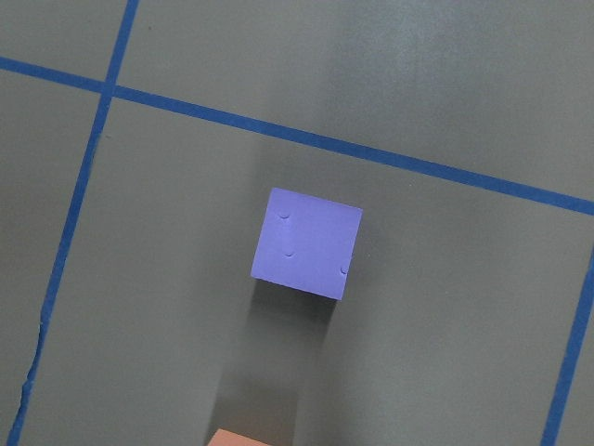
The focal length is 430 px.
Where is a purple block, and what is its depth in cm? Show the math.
Location: (303, 251)
Endpoints: (260, 231), (351, 254)
Span in pixels = √((351 − 260)² + (254 − 231)²) = 94 px
Real span ≈ 6.0 cm
Distance from the camera = focal length × real span / span in pixels = 430 × 6.0 / 94 = 27.4 cm
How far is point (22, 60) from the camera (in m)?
0.367
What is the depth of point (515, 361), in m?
0.316
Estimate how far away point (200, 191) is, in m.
0.346
